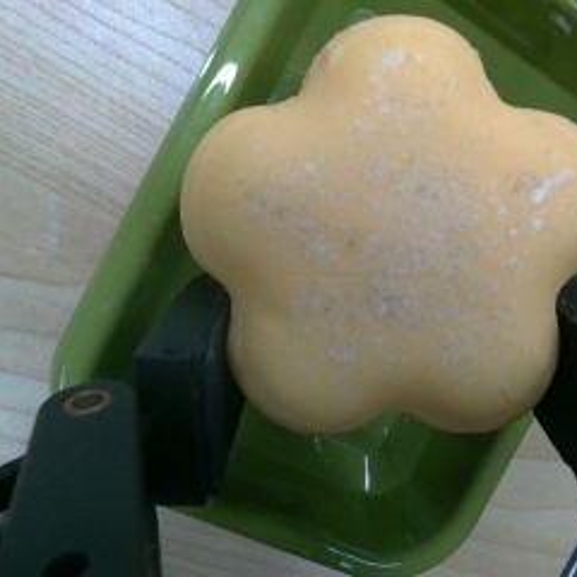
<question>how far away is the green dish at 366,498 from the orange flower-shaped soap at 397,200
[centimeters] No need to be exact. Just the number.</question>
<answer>9</answer>
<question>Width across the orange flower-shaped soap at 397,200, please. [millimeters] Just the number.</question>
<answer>60</answer>
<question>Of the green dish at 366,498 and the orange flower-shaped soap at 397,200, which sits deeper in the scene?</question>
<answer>green dish</answer>
